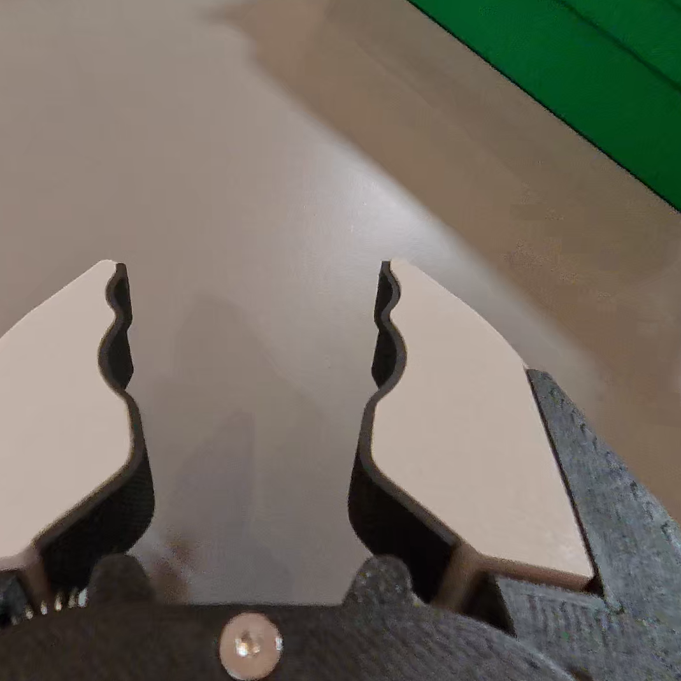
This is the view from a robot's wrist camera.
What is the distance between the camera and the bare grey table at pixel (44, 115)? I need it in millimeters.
188mm

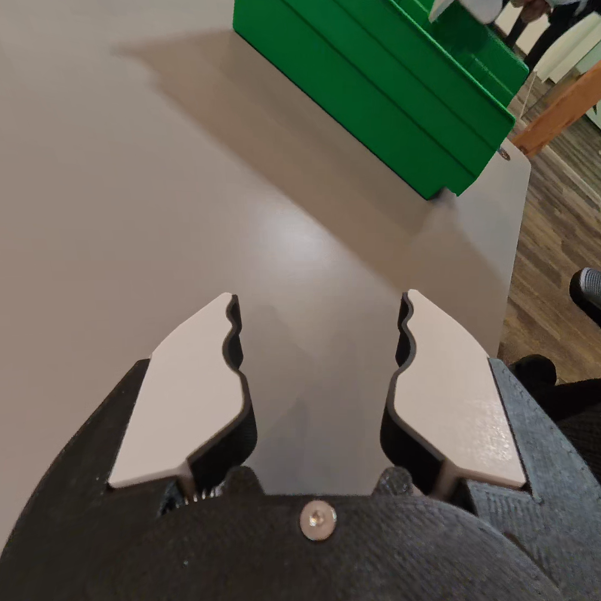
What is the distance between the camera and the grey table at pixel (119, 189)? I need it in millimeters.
191mm

